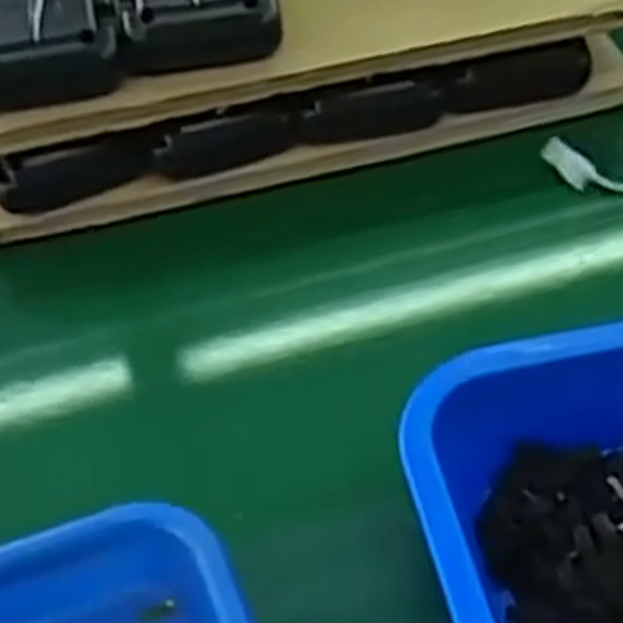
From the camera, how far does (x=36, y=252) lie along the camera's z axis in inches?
22.21

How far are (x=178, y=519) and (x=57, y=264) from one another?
22.1 cm

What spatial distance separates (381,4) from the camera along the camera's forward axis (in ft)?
1.87

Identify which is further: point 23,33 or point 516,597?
point 23,33

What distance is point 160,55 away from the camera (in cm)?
52.2

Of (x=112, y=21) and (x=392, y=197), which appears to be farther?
(x=392, y=197)

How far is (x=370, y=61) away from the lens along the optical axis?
548 mm

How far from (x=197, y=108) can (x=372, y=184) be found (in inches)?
4.18

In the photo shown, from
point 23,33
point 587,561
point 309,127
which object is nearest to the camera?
point 587,561

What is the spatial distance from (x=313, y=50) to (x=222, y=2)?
51 millimetres

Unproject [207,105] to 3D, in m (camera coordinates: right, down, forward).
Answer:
(-0.048, -0.095, 0.538)

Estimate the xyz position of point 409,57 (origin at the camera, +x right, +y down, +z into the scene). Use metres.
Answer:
(0.046, -0.118, 0.550)

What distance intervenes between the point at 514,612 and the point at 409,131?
0.27 m

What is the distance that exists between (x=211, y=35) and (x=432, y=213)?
0.16 m

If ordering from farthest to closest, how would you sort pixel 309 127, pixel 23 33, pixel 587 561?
pixel 309 127
pixel 23 33
pixel 587 561

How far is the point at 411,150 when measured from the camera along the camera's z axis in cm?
58.2

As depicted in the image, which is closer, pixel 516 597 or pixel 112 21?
pixel 516 597

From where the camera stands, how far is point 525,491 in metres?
0.42

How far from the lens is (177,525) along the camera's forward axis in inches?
15.37

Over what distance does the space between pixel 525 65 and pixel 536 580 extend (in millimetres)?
272

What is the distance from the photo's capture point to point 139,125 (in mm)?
529

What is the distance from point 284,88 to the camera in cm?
54.5

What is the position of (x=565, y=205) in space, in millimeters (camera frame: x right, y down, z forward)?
(131, -54, 605)
